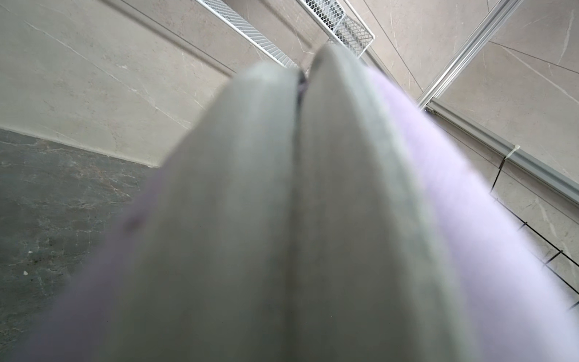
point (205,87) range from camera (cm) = 47.3
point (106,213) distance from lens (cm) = 36.6
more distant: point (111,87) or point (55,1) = point (111,87)
